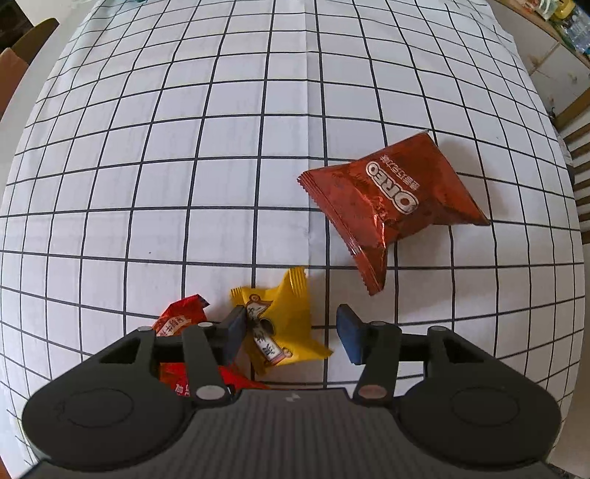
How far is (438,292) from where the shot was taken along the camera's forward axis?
0.173 meters

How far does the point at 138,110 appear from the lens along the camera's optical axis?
0.193 meters

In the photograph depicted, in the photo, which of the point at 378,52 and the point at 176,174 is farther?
the point at 378,52

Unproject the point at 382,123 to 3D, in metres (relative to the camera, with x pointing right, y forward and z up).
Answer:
(0.070, 0.195, 0.096)

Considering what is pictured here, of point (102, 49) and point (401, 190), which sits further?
point (102, 49)

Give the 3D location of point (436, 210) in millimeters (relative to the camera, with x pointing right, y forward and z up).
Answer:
(78, 136, 19)

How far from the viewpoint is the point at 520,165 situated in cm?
19.5

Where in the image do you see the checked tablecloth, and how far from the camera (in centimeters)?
(184, 147), 18.7 centimeters

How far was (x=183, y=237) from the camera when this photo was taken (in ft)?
0.575

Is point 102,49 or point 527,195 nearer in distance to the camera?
point 527,195

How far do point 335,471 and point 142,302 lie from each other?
17.0 cm

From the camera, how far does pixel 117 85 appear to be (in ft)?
0.652

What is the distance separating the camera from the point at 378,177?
14.1cm

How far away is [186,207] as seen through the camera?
0.179 meters

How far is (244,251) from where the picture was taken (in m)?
0.175

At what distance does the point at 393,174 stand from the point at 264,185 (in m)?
0.085

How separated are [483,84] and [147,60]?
357 mm

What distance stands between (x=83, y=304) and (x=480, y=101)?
405 millimetres
